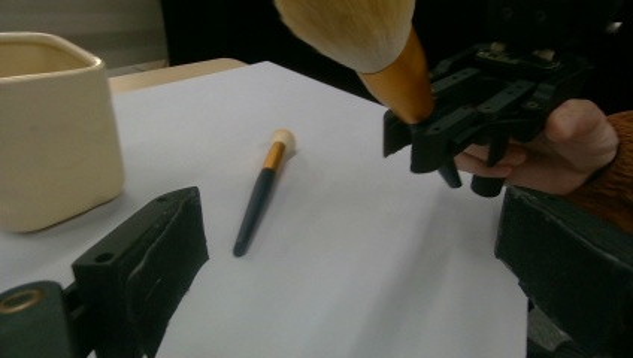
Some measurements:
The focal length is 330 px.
Estimate depth: point [590, 290]. Use cm. Number only.
6

which one is more distant point [479, 242] or point [420, 84]
point [479, 242]

Estimate depth: point [24, 97]. Use cm. Number only.
18

